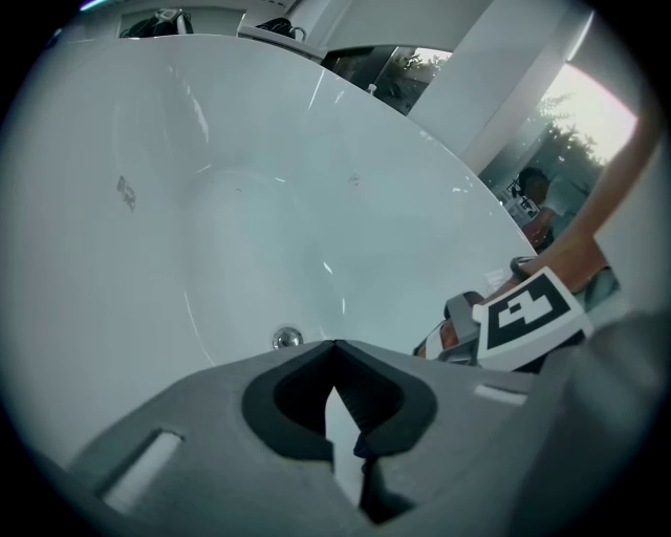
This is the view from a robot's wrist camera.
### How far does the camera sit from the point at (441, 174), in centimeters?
26.1 cm from the camera.

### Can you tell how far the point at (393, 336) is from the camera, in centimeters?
Roughly 32.1 cm from the viewpoint.

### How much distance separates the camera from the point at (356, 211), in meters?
0.417 m or so.

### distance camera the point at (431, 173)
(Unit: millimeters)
Depth: 277 mm.

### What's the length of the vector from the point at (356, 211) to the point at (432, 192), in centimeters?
It's about 19.7 cm.

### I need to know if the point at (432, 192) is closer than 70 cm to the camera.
yep

